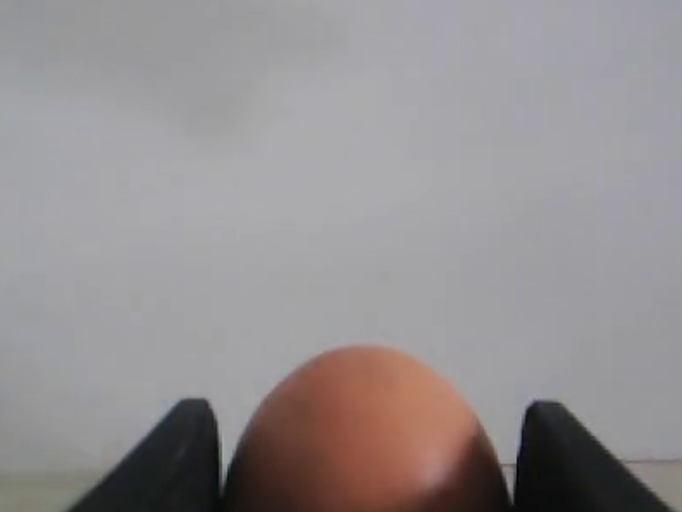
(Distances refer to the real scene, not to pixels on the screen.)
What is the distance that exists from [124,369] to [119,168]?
134 millimetres

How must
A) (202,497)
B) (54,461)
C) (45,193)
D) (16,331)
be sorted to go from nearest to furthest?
(202,497)
(45,193)
(16,331)
(54,461)

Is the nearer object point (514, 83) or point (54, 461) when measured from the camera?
point (514, 83)

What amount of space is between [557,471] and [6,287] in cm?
38.0

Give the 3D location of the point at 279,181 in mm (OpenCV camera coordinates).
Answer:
(-26, -32, 367)

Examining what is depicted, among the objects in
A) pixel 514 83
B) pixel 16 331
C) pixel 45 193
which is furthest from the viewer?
pixel 16 331

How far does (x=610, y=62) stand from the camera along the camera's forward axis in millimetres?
312

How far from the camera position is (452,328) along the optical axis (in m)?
0.41

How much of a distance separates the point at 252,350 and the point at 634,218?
7.90 inches

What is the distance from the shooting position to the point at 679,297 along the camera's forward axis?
38.3 cm

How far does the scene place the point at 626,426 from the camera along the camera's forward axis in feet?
1.46

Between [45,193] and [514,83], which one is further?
[45,193]

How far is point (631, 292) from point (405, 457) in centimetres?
30.0

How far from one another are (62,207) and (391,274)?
0.15m

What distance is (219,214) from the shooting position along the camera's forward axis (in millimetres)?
383

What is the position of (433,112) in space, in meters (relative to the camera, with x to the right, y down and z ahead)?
(0.037, -0.057, 0.336)

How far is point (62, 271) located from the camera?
1.367ft

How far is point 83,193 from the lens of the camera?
1.258ft

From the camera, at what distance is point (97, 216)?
391 mm

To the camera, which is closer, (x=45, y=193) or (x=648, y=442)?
(x=45, y=193)

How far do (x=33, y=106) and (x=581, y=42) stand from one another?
22.5 cm

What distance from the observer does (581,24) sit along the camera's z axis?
306mm

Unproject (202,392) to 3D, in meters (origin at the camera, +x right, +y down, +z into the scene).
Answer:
(-0.075, 0.074, 0.467)
